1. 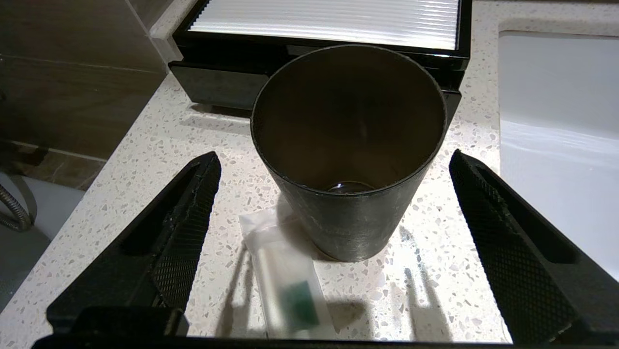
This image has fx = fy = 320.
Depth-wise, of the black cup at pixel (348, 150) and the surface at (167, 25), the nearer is the black cup at pixel (348, 150).
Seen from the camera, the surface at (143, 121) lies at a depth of 291 mm.
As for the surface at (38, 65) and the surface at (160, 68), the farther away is the surface at (38, 65).
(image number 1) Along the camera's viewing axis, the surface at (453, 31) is 204 mm out.
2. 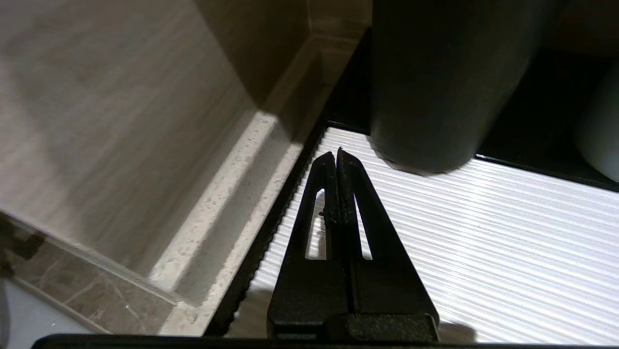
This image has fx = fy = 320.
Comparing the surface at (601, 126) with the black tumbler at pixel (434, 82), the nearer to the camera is the black tumbler at pixel (434, 82).
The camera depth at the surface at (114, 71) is 129 mm.
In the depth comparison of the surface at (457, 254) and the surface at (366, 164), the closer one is the surface at (457, 254).
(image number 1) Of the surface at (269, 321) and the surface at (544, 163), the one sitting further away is the surface at (544, 163).
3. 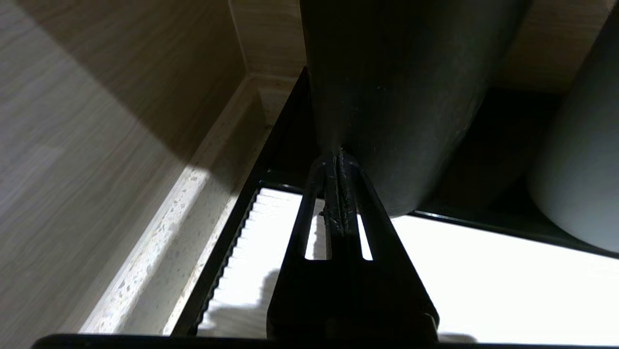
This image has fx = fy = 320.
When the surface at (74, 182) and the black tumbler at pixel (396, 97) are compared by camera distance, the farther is the surface at (74, 182).
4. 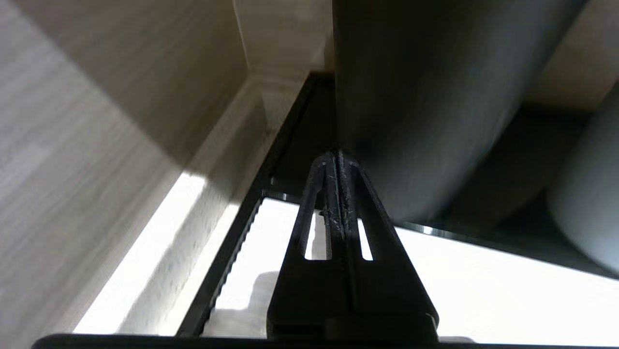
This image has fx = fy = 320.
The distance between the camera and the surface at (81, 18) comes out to 119 mm.
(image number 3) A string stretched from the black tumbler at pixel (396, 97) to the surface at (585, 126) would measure 82 mm.
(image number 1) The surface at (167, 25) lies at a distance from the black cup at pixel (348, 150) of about 226 mm.
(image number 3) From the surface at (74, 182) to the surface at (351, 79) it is 129 mm.
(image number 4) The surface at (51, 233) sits 127 mm from the camera.
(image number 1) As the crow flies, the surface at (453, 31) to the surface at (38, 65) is 453 mm.
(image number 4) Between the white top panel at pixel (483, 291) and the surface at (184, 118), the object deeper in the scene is the surface at (184, 118).
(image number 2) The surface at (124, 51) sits 130 mm from the camera.
